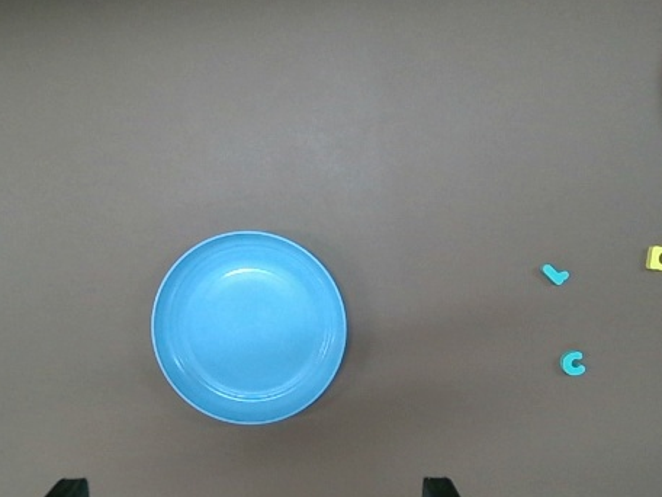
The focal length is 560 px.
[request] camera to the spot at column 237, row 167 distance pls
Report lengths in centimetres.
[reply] approximately 57.9 cm
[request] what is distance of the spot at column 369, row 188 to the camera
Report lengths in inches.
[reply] approximately 23.0 in
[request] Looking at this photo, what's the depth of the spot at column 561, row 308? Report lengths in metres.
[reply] approximately 0.591 m
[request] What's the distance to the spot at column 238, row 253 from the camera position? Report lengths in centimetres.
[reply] approximately 57.4 cm
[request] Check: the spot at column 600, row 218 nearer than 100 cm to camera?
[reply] yes
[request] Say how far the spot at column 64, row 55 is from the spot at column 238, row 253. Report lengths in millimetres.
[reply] approximately 273 mm
